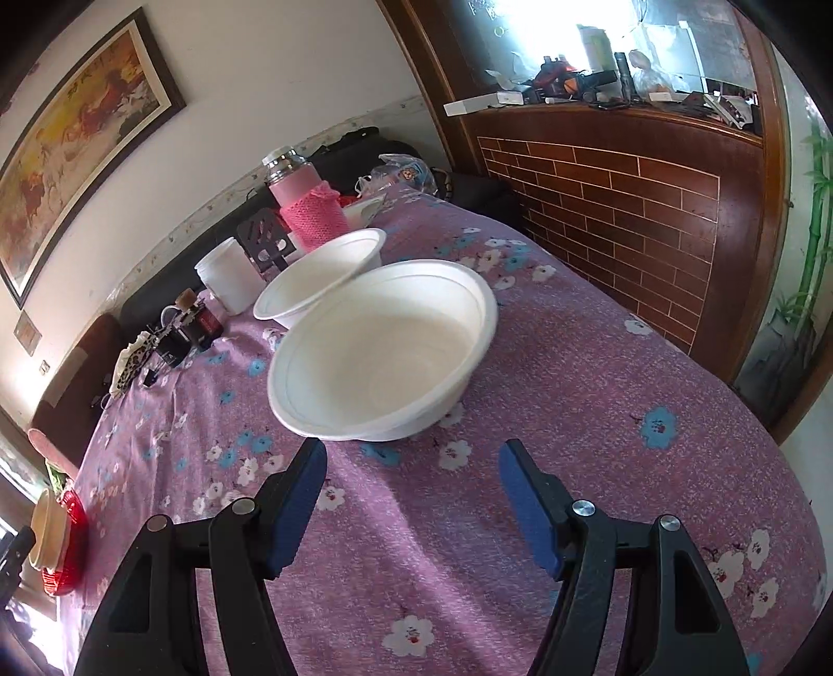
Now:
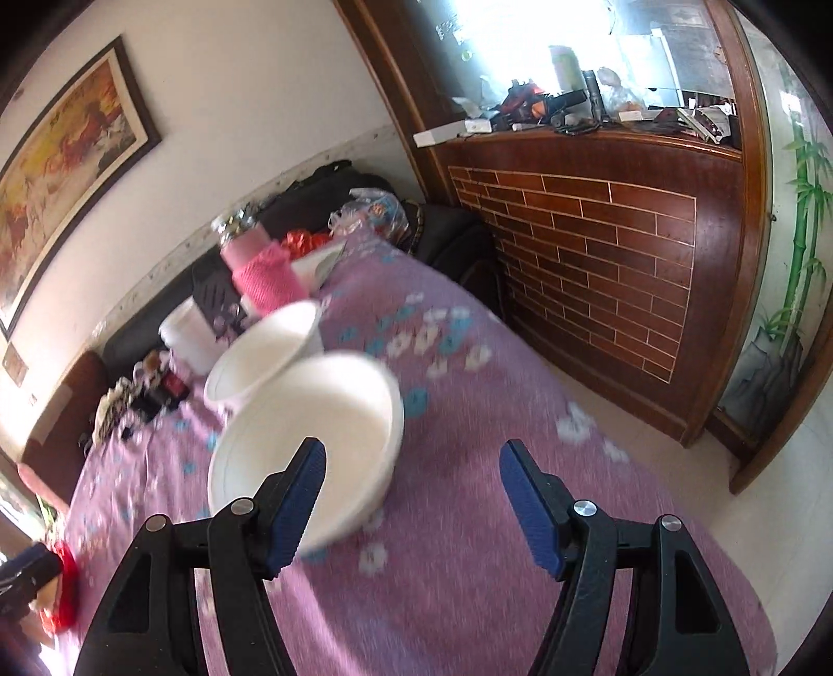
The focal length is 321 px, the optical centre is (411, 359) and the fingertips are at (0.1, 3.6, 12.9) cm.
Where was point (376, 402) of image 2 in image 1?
[456, 305]
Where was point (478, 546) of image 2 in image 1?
[567, 432]
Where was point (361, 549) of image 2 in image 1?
[440, 447]
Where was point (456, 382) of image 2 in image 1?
[527, 292]
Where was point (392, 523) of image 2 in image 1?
[473, 419]
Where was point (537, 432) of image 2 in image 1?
[609, 328]
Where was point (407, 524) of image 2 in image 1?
[490, 419]
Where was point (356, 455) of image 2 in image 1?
[428, 359]
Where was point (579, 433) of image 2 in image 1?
[644, 330]
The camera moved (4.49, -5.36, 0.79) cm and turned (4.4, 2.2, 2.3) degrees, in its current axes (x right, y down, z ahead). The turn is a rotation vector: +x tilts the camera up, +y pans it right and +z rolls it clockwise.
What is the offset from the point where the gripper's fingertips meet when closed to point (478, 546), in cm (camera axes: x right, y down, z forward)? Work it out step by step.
Match in image 1: (567, 432)
Lens distortion: too large to triangulate
Depth by eye ~ 15.1 cm
Right of the camera ~ 3.7 cm
Down from the camera ~ 10.3 cm
From the fingertips = (right, down, depth) - fingertips = (3.7, 10.3, 15.1) - (0.1, 3.6, 12.9) = (3.6, 6.7, 2.2) cm
Between the fingers? no
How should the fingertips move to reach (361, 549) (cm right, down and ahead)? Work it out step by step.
Match in image 1: (440, 447)
Lens distortion: too large to triangulate
Depth by eye ~ 17.4 cm
Right of the camera ~ -3.1 cm
Down from the camera ~ 12.0 cm
From the fingertips = (right, down, depth) - fingertips = (-3.1, 12.0, 17.4) - (0.1, 3.6, 12.9) = (-3.2, 8.4, 4.5) cm
Between the fingers? no
